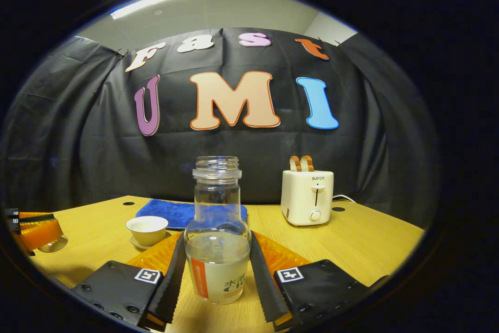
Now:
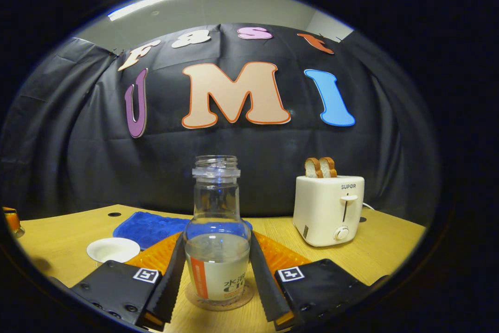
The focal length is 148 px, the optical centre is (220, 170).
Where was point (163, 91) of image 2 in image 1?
[171, 94]
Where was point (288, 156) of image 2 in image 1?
[277, 154]
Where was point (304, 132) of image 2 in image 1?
[291, 134]
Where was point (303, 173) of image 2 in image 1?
[288, 168]
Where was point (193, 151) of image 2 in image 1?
[199, 148]
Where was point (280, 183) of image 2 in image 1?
[272, 177]
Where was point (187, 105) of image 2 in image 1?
[194, 110]
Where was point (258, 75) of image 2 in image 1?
[255, 83]
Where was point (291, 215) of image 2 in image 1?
[279, 202]
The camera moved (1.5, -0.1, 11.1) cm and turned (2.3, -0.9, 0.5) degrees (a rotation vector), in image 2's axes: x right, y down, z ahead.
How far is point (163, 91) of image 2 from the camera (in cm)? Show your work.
In image 1: (171, 94)
Lens distortion: too large to triangulate
Depth by eye ≈ 51.5 cm
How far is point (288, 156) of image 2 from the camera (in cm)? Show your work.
In image 1: (277, 154)
Lens distortion: too large to triangulate
Depth by eye ≈ 44.5 cm
